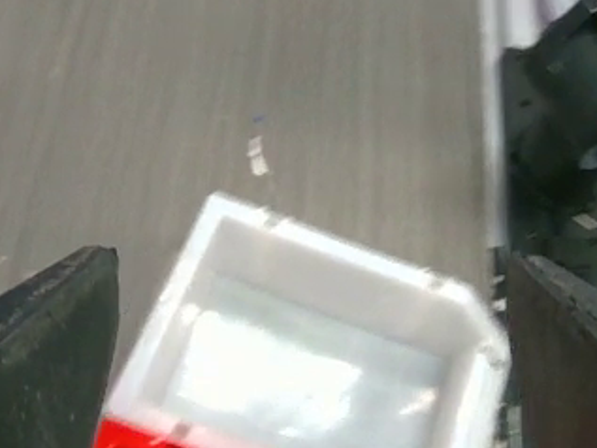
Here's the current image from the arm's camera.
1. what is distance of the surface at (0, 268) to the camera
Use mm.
I'd estimate 472 mm.
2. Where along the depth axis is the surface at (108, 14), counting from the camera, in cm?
Maybe 55.9 cm.
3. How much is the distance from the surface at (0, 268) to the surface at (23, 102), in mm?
Estimated: 114 mm.
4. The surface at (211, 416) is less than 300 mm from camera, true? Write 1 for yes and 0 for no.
0
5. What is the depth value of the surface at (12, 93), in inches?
Maybe 20.6 in.
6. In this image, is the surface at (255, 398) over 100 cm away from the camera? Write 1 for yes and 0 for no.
0
